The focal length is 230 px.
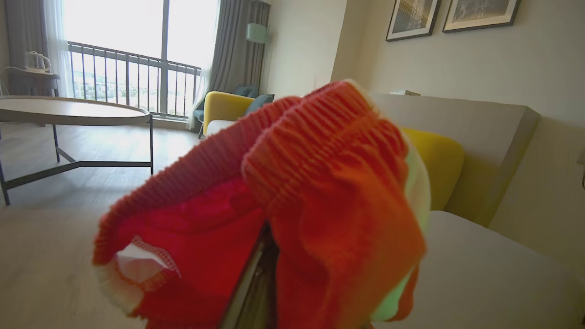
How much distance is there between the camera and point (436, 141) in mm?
963

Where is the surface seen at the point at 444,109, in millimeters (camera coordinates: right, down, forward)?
(808, -282, 1181)

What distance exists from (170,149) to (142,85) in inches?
63.07

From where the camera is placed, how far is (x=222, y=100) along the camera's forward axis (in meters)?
2.715

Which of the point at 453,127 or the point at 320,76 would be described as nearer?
the point at 453,127

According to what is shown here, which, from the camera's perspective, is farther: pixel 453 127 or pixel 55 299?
pixel 453 127

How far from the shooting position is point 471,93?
1501mm

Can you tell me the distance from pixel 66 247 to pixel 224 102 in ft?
7.112

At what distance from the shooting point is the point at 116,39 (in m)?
2.872

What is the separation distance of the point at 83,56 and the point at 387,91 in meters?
3.651

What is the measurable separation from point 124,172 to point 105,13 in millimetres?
2553

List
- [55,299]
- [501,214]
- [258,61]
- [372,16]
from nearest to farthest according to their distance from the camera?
[55,299], [501,214], [372,16], [258,61]

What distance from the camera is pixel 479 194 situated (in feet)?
3.357

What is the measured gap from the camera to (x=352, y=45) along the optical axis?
2.224 meters

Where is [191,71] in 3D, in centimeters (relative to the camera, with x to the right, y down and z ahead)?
(-152.2, -139.6, 339.8)

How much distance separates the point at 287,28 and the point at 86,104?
8.124 feet

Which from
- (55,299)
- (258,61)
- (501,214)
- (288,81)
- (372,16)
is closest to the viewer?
(55,299)

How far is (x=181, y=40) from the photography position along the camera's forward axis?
3.232 metres

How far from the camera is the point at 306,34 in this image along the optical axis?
8.493 feet

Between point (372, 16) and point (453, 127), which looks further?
point (372, 16)

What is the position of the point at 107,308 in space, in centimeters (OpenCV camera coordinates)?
(-54.3, 43.0, 63.8)

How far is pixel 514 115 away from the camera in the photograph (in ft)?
3.047

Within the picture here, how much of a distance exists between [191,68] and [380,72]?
2731 mm
